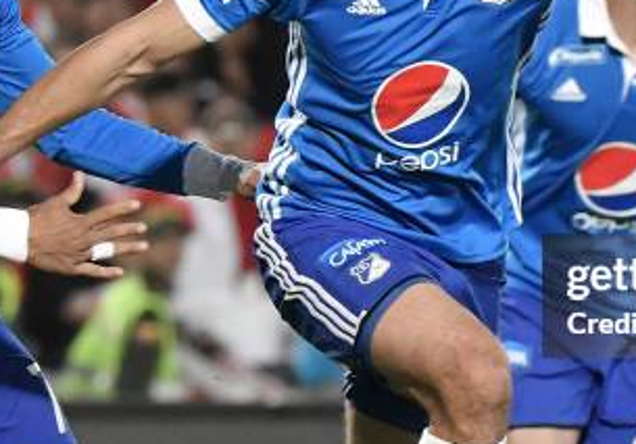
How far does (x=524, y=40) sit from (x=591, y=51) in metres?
2.70

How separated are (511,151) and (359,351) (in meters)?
1.32

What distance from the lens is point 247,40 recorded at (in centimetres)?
2257

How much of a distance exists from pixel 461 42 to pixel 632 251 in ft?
10.4

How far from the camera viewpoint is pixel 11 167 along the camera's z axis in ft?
70.4

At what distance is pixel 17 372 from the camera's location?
12036mm

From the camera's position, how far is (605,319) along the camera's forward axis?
591 inches

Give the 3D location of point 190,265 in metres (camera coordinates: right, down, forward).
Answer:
(-0.54, 0.19, 20.09)

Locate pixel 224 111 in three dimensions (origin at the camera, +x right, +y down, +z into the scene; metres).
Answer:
(-0.40, -0.47, 20.31)

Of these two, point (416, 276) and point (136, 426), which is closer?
point (416, 276)

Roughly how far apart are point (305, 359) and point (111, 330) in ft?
3.49

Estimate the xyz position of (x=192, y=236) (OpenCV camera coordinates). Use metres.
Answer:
(-0.53, 0.06, 20.10)

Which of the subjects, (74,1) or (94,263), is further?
(74,1)

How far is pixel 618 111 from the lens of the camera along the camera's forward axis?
1470cm

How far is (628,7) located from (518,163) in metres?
1.52

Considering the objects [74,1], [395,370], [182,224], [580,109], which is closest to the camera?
[395,370]

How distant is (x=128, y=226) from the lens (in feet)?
36.5

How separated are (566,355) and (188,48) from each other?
3.59 m

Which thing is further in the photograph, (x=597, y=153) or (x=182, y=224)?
(x=182, y=224)

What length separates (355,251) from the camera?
11.7 metres

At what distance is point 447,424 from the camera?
1114 centimetres

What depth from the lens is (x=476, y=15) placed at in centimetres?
1179

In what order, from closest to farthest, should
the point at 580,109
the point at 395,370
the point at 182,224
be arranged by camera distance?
the point at 395,370 → the point at 580,109 → the point at 182,224
